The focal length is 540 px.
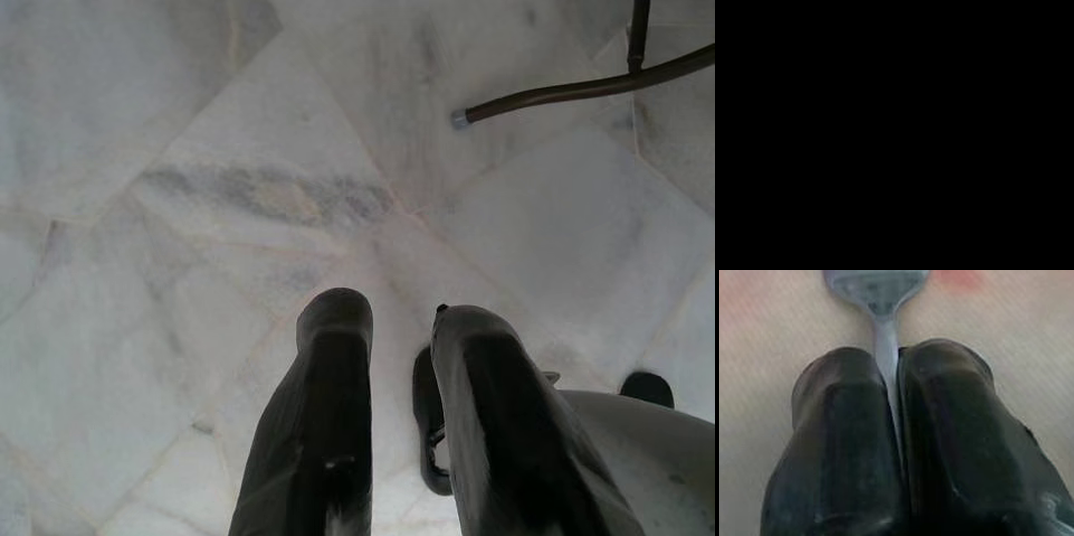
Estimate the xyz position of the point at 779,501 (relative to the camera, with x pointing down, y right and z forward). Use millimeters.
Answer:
(12, -14, 65)

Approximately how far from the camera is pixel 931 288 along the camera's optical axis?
0.394ft

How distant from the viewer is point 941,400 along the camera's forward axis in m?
0.07

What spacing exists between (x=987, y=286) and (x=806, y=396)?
0.05 metres

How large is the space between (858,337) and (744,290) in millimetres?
27

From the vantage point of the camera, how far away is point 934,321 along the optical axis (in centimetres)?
11.6

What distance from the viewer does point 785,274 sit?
11.7cm

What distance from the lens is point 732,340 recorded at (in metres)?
0.11

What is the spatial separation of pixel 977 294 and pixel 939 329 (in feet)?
0.04

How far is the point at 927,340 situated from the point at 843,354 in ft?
0.08

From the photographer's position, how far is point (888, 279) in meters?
0.12

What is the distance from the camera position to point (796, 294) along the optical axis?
0.12 metres

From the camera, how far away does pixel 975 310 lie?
0.378ft

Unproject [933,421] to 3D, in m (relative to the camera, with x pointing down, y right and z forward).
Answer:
(0.002, 0.005, 0.071)

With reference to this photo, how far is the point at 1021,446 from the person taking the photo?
70 millimetres

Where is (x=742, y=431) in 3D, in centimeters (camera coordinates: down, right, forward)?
(0.6, -3.0, 10.1)

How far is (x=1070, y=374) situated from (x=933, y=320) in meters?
0.03
